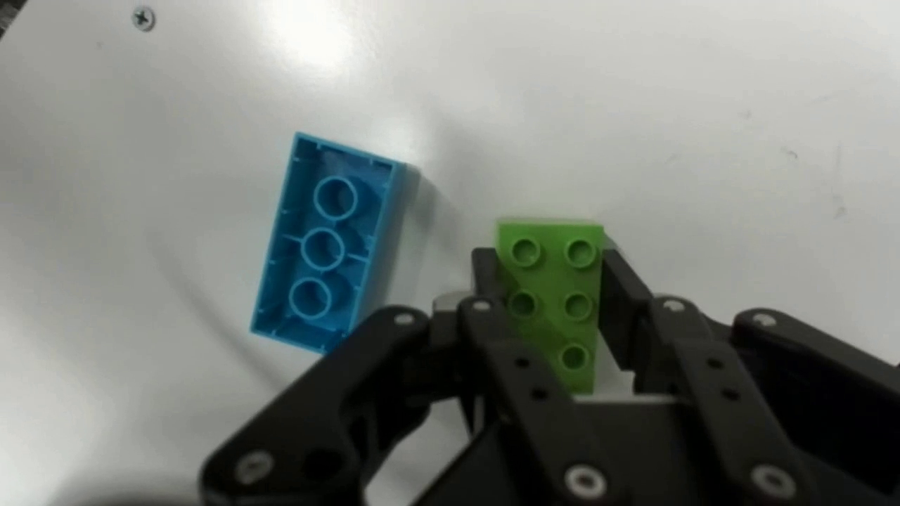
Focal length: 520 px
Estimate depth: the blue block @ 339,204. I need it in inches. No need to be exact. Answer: 6 inches
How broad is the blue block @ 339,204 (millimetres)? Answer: 33 millimetres
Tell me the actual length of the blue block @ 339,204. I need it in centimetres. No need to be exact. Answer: 6 centimetres
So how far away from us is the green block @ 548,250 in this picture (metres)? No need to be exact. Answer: 0.16 metres
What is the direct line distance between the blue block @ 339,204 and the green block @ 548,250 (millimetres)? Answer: 67 millimetres
